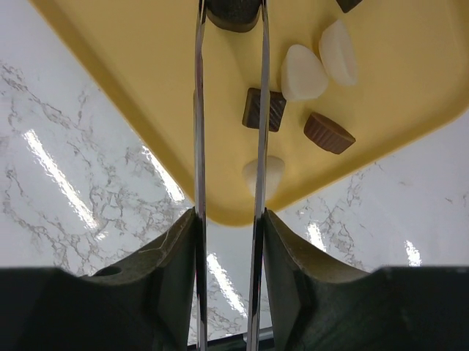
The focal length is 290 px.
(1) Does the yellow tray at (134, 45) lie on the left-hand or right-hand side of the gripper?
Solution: Left.
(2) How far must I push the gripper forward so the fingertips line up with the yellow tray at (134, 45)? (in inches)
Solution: 4.2in.
